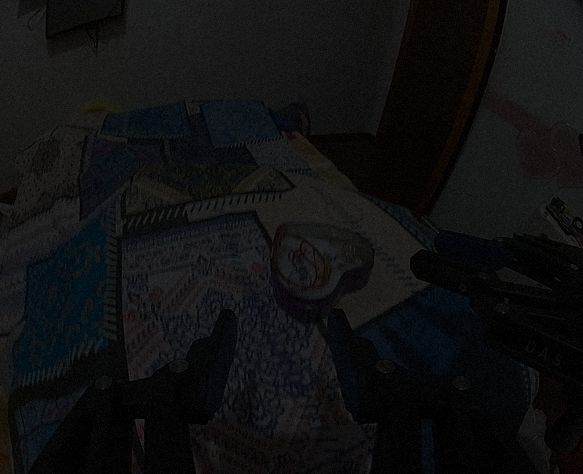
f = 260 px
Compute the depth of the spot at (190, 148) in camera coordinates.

23.7 inches

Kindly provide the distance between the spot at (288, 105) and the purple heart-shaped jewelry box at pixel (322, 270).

57.3 inches

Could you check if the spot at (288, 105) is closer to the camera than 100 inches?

yes

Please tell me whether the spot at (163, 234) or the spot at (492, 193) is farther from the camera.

the spot at (492, 193)

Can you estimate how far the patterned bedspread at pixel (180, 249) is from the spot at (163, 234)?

1.3 inches

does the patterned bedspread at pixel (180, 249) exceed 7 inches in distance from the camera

yes

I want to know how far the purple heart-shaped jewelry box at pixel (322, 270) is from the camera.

9.5 inches

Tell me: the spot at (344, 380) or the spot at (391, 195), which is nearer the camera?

the spot at (344, 380)

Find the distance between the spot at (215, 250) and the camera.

10.9 inches

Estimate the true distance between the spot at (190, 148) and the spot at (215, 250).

17.2 inches

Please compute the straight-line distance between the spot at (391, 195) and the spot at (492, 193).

30.5 inches

